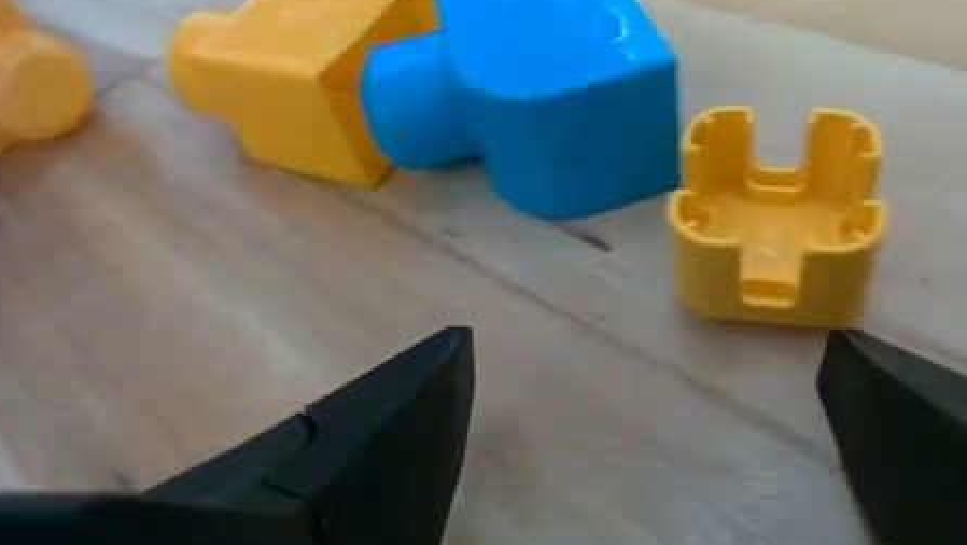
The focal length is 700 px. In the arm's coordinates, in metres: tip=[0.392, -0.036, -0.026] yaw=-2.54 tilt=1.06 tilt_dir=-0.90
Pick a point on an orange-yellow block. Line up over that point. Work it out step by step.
Orange-yellow block: pixel (776, 227)
Where the gripper would land: (654, 357)
Offset right in the image ≈ 0.021 m
Offset up in the image ≈ 0.018 m
Image right, in the arm's axes = (cos(yaw), sin(yaw)) = (cos(-2.54), sin(-2.54)) = (-0.824, -0.566)
Image up, in the arm's axes = (-sin(yaw), cos(yaw)) = (0.566, -0.824)
Move = offset right × image right + offset up × image up = 0.021 × (-0.824, -0.566) + 0.018 × (0.566, -0.824) = (-0.007, -0.027) m
Goal = tip + move = (0.392, -0.036) + (-0.007, -0.027) = (0.385, -0.063) m
Length of the move = √((-0.007)² + (-0.027)²) = 0.028 m
Lined up before the move (within 0.02 m)? 0.028 ≥ 0.02, so no
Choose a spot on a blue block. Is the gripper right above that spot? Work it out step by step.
Blue block: pixel (537, 87)
Where the gripper would land: (654, 357)
Offset right in the image ≈ -0.015 m
Offset up in the image ≈ 0.032 m
Image right, in the arm's axes = (cos(yaw), sin(yaw)) = (cos(-2.54), sin(-2.54)) = (-0.824, -0.566)
Image up, in the arm's axes = (-sin(yaw), cos(yaw)) = (0.566, -0.824)
Move = offset right × image right + offset up × image up = -0.015 × (-0.824, -0.566) + 0.032 × (0.566, -0.824) = (0.030, -0.018) m
Goal = tip + move = (0.392, -0.036) + (0.030, -0.018) = (0.422, -0.054) m
Length of the move = √(0.030² + (-0.018)²) = 0.035 m
Lined up (within 0.02 m)? 0.035 ≥ 0.02, so no
